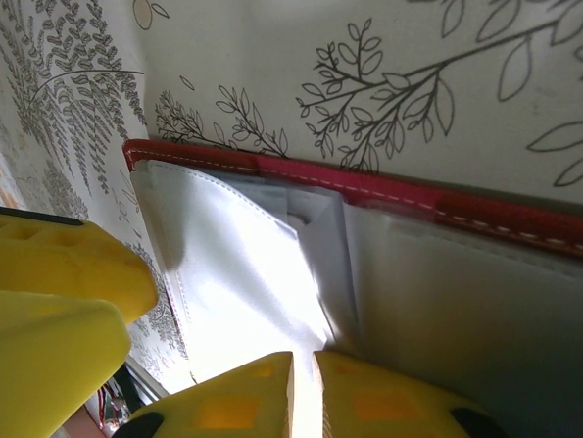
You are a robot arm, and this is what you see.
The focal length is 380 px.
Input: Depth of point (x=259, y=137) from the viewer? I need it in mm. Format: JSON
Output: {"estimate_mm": 84}
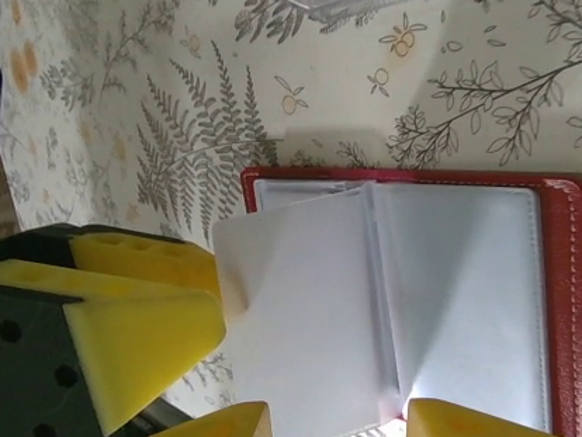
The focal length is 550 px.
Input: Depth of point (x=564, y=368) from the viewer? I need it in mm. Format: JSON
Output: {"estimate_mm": 154}
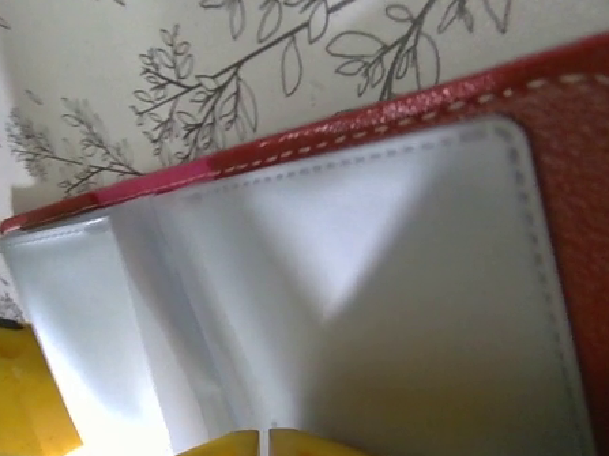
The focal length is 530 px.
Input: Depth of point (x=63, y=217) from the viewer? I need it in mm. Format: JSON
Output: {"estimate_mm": 123}
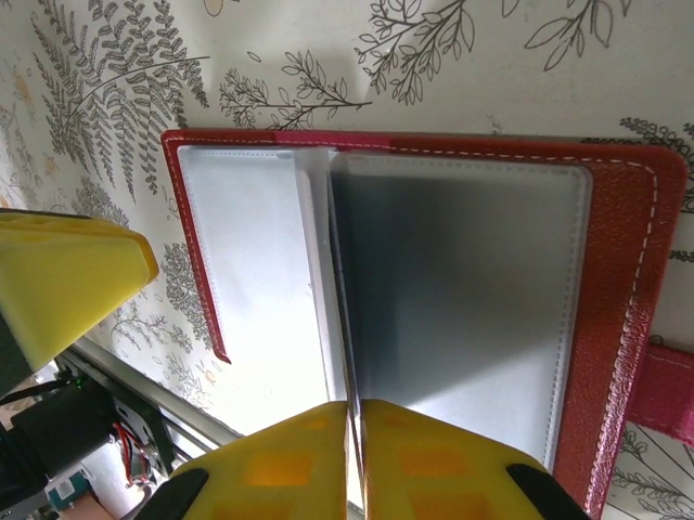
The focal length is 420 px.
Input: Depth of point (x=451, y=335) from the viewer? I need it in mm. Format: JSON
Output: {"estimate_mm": 111}
